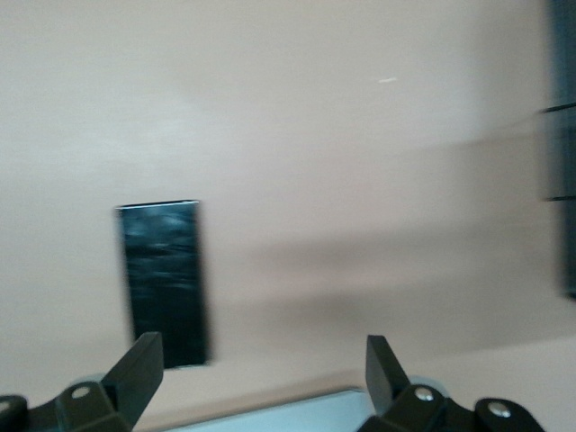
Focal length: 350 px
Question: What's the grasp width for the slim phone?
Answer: 2.7 in

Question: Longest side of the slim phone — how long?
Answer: 6.3 in

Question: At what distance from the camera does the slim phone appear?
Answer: 12.8 in

